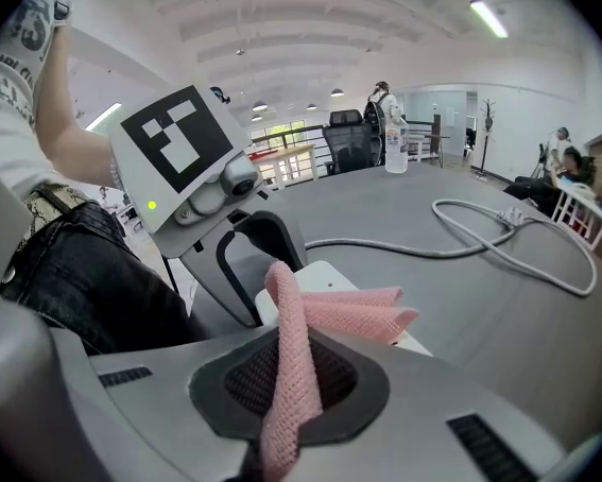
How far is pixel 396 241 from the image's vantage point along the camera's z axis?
21.5cm

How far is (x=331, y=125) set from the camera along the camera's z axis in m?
1.465

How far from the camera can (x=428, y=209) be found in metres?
0.267

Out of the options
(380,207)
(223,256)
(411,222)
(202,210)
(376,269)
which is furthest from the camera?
(380,207)

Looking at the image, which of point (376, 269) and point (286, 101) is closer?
point (376, 269)

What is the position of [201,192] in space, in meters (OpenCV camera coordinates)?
(-0.070, -0.035, 0.099)

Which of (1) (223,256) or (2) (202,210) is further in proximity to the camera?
(1) (223,256)

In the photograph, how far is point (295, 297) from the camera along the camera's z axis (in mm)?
103

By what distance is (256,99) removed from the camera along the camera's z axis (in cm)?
377.9

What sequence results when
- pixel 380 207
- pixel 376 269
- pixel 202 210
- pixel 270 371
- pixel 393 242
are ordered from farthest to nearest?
pixel 380 207 → pixel 393 242 → pixel 376 269 → pixel 202 210 → pixel 270 371

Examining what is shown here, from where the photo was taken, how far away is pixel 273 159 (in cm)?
144.7

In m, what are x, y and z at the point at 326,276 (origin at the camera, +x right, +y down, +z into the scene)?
(0.025, 0.034, 0.151)

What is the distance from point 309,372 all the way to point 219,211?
125 mm

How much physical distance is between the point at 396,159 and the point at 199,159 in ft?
1.840

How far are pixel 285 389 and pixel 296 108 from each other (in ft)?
18.490

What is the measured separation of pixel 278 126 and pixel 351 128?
3774mm

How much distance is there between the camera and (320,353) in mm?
73

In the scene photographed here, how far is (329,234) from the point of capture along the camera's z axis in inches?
10.21

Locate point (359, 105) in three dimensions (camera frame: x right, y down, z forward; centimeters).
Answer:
(179.6, -410.8, 388.9)

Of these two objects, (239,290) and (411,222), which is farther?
(411,222)

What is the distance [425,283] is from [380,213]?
6.54 inches

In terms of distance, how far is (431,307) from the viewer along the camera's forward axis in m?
0.127

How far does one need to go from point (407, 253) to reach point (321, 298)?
142 millimetres
